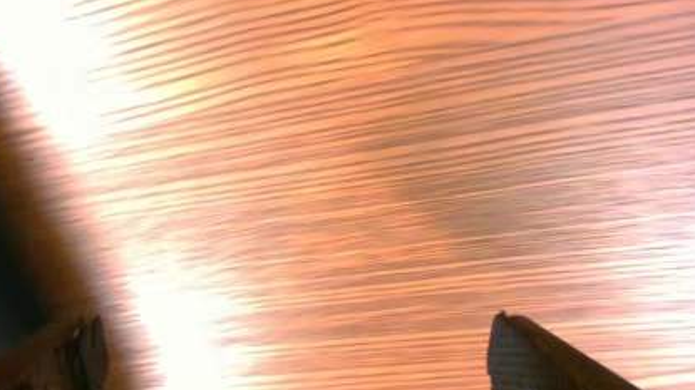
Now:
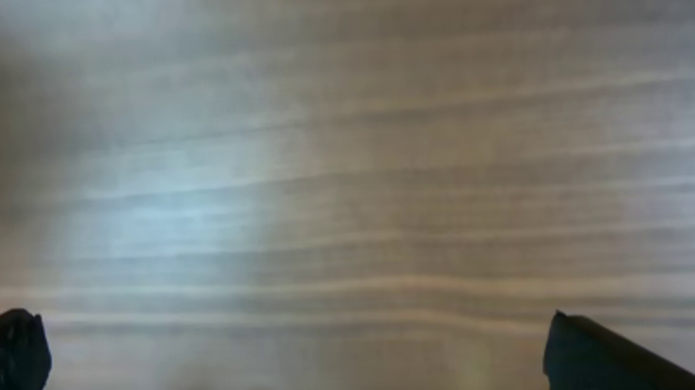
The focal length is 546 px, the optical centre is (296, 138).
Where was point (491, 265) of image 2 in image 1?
out of view
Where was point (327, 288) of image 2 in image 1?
out of view
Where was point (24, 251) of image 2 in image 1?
out of view
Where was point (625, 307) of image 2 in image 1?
out of view
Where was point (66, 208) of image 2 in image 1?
out of view
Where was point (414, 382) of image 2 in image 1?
out of view
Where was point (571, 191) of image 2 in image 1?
out of view
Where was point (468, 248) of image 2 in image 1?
out of view
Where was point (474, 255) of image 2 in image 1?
out of view
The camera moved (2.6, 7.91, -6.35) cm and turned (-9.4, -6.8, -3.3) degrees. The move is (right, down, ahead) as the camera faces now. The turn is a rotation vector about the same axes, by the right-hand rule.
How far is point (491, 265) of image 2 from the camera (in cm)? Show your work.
Match in image 1: out of view, so can't triangulate
Estimated depth ≈ 28.3 cm
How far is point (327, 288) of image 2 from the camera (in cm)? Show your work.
Match in image 1: out of view, so can't triangulate
Estimated depth ≈ 31.5 cm
